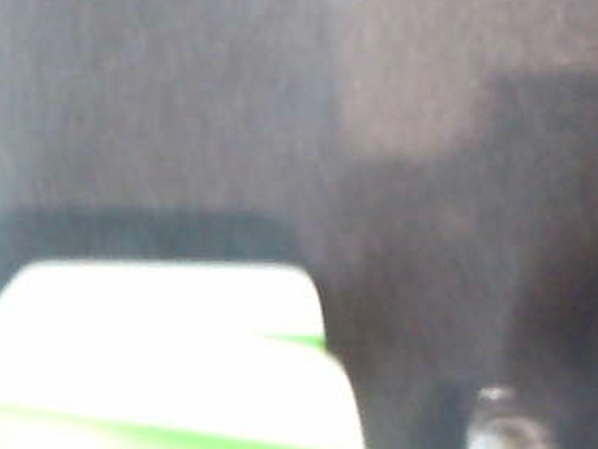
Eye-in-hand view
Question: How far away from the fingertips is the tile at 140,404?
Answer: 0.9 in

